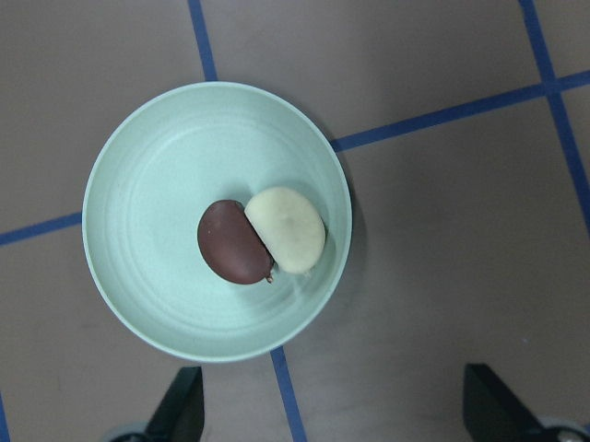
[request] Estimate the distance from the camera to the spot at [513, 310]. Report lengths in inches. Return JSON.
[reply] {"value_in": 11.9}
[request] How far is it from the spot at [178, 238] over to the spot at [369, 131] in inches? Return JSON.
[reply] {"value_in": 6.6}
[request] From where this photo was taken, how far away is the spot at [87, 259] in inches? Return JSON.
[reply] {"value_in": 13.4}
[request] From where this photo was taken, how far away is the spot at [369, 131] in inches? Return JSON.
[reply] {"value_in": 12.5}
[request] What is the depth value of the spot at [269, 73] in inches? Return JSON.
[reply] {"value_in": 12.9}
[request] distance camera the spot at [178, 238]
Report lengths in inches. Return JSON.
[reply] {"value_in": 13.1}
[request] depth of the spot at [182, 199]
Report lengths in inches. Return JSON.
[reply] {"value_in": 13.1}
